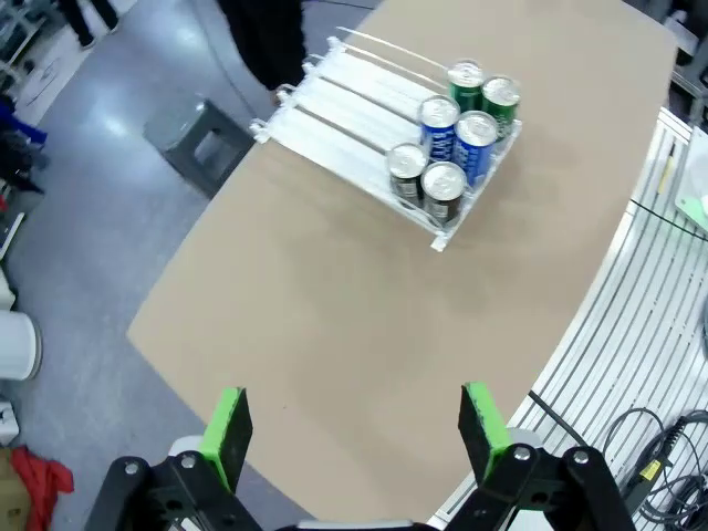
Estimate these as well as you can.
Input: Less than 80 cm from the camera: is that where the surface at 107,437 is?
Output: no
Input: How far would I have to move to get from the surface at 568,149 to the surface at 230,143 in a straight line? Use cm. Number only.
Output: 135.6
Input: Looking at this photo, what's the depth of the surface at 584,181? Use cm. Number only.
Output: 55.3
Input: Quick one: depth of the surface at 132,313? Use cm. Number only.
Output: 164.8
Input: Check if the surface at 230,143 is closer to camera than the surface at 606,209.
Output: no
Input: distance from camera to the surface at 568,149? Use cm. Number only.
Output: 56.9
